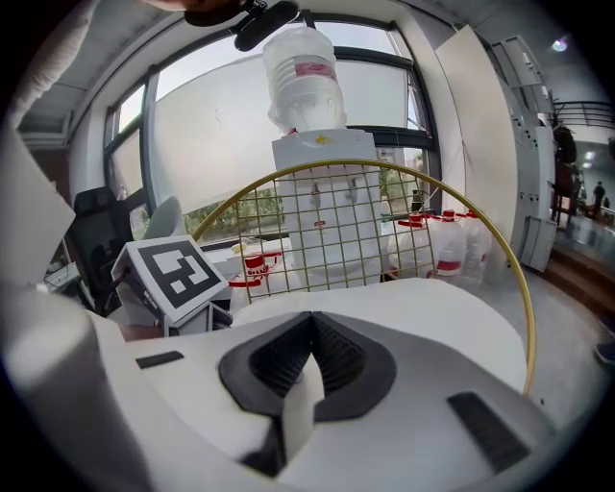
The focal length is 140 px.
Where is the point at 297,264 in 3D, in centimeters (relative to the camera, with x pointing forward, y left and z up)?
(44.8, 3.9, -6.8)

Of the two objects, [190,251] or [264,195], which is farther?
[264,195]

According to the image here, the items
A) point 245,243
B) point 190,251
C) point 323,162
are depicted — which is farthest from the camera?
point 245,243

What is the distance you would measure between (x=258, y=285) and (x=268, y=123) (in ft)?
3.692

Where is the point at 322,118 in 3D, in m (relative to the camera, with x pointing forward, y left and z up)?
(0.377, -0.039, 0.395)

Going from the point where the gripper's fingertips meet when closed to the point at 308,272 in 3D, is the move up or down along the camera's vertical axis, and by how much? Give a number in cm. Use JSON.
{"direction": "down", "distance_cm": 4.1}

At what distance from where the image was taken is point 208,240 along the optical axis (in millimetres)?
1185

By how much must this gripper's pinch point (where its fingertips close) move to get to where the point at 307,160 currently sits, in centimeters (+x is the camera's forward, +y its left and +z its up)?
(24.6, -0.2, 26.9)

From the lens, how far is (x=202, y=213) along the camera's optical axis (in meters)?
1.059

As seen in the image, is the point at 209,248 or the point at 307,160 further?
the point at 209,248

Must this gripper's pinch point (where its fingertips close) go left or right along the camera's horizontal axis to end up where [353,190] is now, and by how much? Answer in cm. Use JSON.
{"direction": "right", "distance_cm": 12.8}

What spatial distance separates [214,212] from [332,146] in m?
0.328

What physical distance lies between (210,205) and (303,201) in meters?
1.050

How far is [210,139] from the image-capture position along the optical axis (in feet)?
2.830

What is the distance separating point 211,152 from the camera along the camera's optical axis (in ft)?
2.952

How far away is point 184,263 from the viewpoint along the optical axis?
8.9 centimetres

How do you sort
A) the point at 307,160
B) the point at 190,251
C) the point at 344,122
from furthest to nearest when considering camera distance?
the point at 344,122 > the point at 307,160 > the point at 190,251

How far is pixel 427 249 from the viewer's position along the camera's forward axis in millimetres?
612

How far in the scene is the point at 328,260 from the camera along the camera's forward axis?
0.443 meters

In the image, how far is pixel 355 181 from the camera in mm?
373

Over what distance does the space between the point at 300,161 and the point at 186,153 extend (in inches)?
49.05

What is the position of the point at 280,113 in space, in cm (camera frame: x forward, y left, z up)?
(37.8, 9.8, 42.4)

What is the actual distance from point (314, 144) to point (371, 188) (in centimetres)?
19.9

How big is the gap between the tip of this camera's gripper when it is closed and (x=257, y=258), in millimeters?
347

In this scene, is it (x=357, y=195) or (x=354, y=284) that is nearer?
(x=357, y=195)

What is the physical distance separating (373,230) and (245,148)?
3.501 feet

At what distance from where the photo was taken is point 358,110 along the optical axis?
2.940 ft
